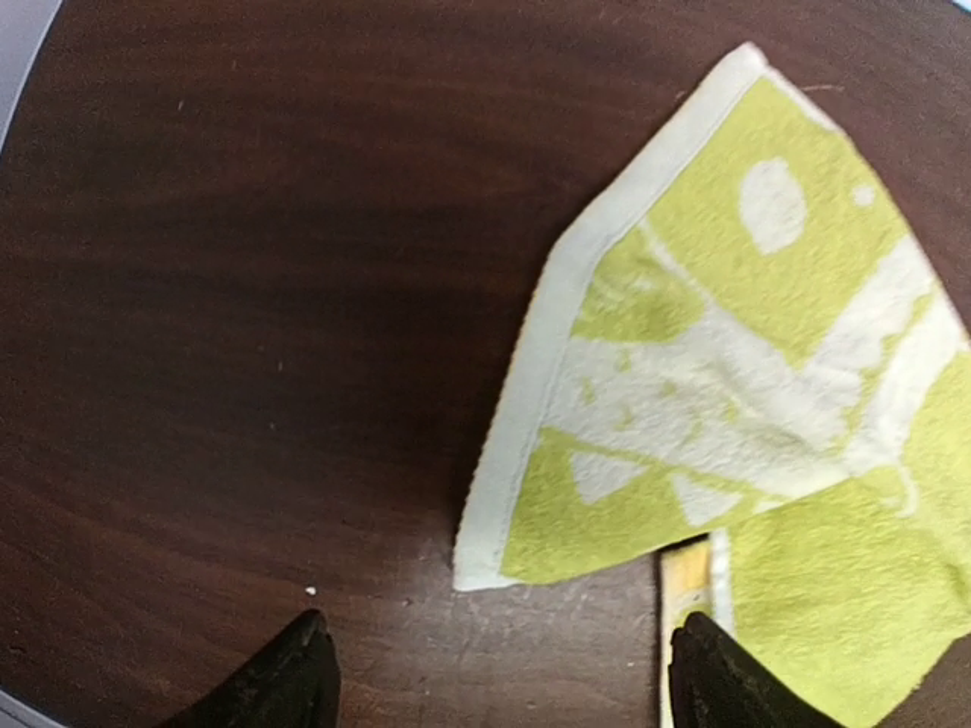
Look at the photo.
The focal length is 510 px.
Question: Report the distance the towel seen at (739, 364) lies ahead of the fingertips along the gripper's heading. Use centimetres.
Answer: 8.5 centimetres

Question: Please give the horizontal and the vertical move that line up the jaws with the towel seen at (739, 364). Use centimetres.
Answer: right 8.0 centimetres / up 2.5 centimetres

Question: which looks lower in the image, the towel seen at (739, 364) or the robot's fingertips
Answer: the robot's fingertips

